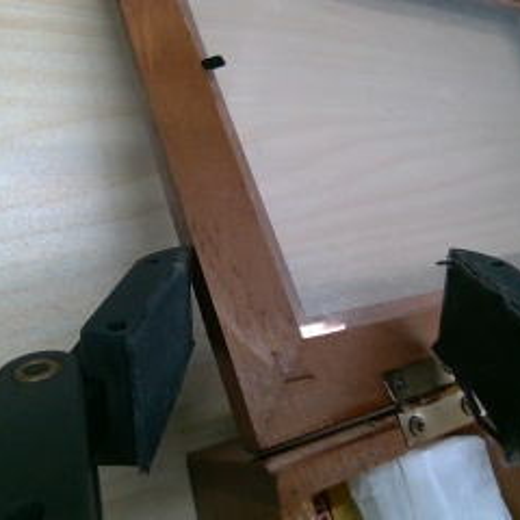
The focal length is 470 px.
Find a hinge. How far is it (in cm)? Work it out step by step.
Location: (423, 393)
Edge pixels: (415, 364), (440, 436)
Size in pixels = √((440 − 415)² + (436 − 364)²) = 76 px
Actual size ≈ 1.6 cm
Depth = focal length × actual size / size in pixels = 470 × 1.6 / 76 = 9.9 cm
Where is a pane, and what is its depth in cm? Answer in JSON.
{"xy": [434, 139], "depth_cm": 21.4}
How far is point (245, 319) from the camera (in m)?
0.10
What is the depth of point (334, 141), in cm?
18.4
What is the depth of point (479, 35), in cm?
26.5
